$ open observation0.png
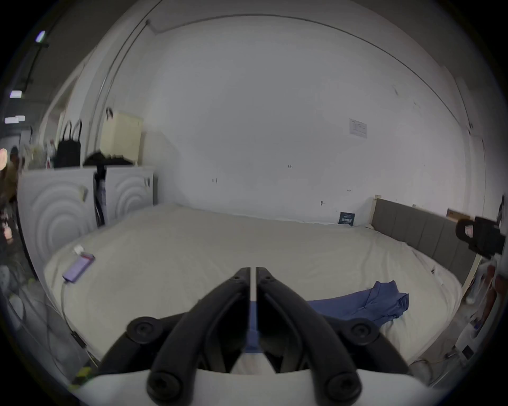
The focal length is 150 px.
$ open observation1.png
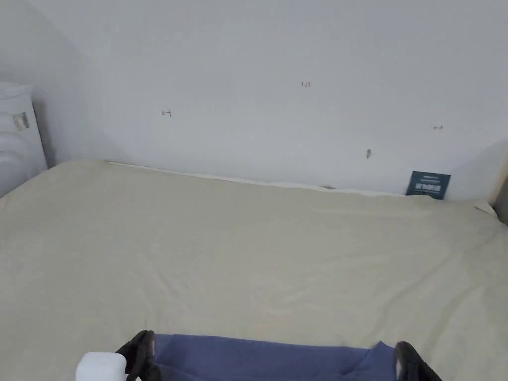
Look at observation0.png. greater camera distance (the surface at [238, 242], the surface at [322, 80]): surface at [322, 80]
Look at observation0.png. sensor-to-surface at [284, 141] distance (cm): 121.2
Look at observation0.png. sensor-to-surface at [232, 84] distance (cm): 113.3
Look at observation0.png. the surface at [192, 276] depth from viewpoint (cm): 42.3
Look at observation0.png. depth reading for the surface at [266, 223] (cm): 107.6
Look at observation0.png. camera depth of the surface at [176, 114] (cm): 120.9
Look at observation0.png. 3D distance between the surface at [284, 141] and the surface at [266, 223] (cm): 71.5
